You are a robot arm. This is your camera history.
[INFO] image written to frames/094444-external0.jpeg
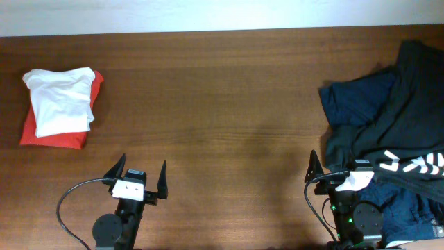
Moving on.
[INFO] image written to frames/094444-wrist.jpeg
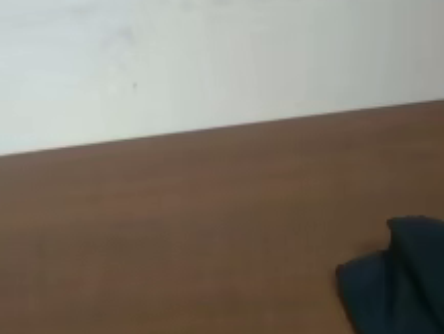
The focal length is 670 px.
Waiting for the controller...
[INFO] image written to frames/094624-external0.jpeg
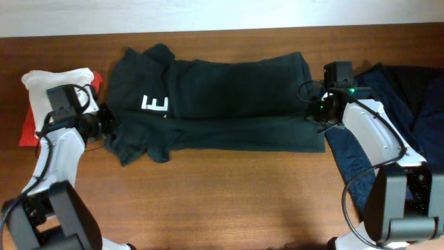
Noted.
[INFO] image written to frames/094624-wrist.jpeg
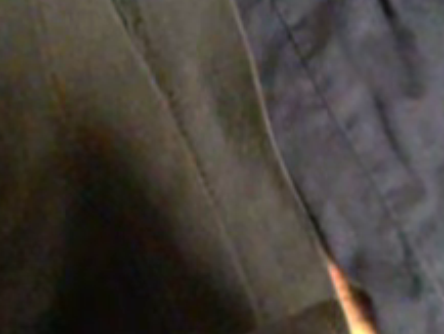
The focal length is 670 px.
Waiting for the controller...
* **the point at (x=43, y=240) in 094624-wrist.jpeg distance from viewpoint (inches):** 6.3
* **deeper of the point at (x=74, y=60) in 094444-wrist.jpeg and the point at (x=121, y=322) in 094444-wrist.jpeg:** point at (x=74, y=60) in 094444-wrist.jpeg
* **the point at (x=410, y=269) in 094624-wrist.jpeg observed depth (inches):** 6.6
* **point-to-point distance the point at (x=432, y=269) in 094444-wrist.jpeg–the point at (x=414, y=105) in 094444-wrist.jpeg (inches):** 11.4
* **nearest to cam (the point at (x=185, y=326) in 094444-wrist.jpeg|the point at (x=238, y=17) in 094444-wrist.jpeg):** point at (x=185, y=326) in 094444-wrist.jpeg
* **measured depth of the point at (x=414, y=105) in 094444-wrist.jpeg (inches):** 24.4
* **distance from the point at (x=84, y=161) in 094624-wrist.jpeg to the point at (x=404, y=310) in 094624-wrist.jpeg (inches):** 3.4
